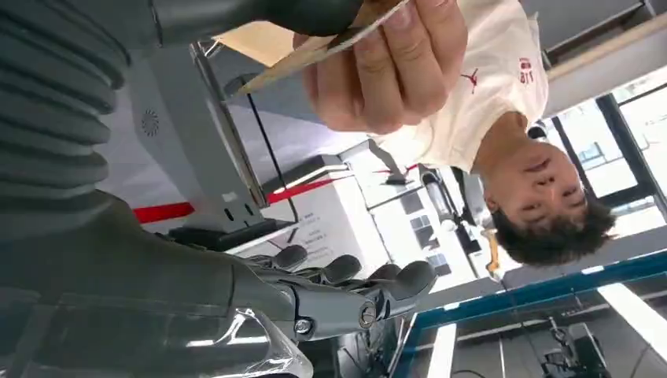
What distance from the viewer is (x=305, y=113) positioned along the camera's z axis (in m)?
3.35
